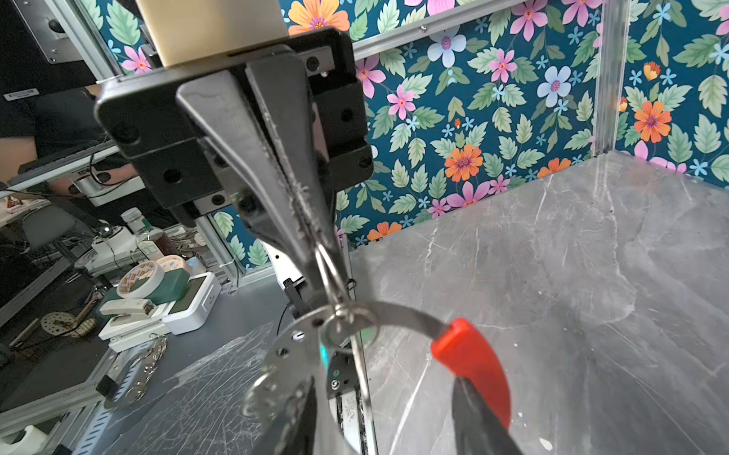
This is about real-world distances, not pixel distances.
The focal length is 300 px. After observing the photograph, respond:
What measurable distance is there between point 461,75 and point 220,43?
66.8 centimetres

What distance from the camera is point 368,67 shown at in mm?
646

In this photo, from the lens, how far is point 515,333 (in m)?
0.44

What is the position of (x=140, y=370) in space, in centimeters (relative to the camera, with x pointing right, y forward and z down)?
(-44.0, 63.5, 26.5)

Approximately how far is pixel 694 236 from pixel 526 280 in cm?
27.3

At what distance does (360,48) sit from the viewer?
23.74 inches

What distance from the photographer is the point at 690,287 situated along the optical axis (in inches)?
15.85

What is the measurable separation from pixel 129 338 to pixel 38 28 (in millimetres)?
601

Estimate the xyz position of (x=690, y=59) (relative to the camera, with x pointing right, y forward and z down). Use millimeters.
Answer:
(617, 527, -299)

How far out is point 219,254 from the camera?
775 mm

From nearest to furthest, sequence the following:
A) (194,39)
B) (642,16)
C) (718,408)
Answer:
(194,39) → (718,408) → (642,16)

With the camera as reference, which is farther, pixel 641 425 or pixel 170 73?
pixel 641 425

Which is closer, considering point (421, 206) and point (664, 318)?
point (664, 318)

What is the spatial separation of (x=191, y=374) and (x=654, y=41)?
1102mm

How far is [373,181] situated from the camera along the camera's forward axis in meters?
0.77

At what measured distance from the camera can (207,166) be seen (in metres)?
0.13

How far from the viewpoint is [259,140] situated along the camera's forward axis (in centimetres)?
9.9

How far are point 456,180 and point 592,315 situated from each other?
0.45m

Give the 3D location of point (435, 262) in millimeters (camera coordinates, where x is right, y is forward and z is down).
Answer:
(148, 619, 66)

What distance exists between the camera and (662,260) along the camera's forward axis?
1.474 feet

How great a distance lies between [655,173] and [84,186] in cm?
126.4

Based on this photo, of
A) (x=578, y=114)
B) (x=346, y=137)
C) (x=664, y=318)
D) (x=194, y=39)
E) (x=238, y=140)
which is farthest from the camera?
(x=578, y=114)

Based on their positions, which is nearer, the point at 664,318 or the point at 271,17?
the point at 271,17
